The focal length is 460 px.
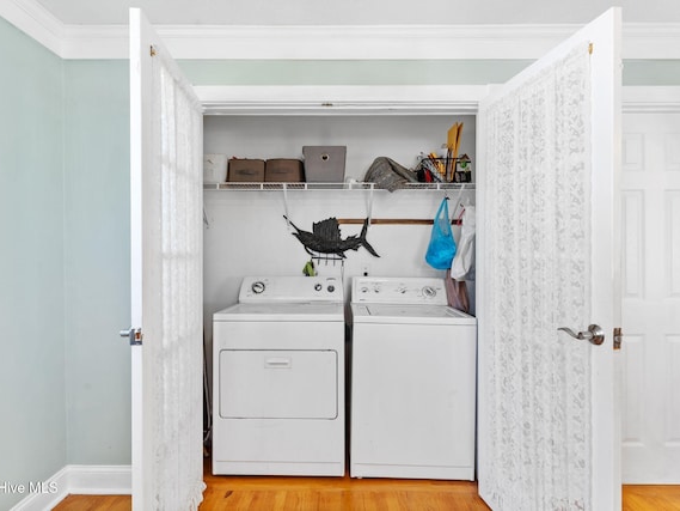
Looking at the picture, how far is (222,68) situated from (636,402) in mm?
2837

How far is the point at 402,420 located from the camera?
2.42m

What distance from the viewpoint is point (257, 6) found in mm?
2159

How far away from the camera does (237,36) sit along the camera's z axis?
2.37 meters

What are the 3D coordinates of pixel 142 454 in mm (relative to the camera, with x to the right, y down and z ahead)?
(-627, 630, 1448)

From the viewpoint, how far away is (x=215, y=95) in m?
2.36

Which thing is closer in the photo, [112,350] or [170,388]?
[170,388]

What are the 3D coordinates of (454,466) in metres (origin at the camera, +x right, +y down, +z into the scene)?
(0.60, 1.10, 2.43)

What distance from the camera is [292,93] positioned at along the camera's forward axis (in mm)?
2380

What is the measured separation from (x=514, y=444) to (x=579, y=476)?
411mm

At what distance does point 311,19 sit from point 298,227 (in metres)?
1.24

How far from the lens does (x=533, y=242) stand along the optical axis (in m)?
1.81

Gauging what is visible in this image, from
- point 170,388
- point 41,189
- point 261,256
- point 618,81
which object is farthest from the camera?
point 261,256

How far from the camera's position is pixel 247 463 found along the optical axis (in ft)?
8.00

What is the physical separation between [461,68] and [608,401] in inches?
68.2

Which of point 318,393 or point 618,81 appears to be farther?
point 318,393

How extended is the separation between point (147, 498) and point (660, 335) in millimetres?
2573

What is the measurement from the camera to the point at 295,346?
95.1 inches

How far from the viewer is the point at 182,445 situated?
1.96 metres

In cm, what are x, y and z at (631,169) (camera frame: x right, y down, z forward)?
(155, -46, 248)

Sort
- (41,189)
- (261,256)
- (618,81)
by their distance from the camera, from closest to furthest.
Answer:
1. (618,81)
2. (41,189)
3. (261,256)

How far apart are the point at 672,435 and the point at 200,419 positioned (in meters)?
2.51

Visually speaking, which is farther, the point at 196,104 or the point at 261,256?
the point at 261,256
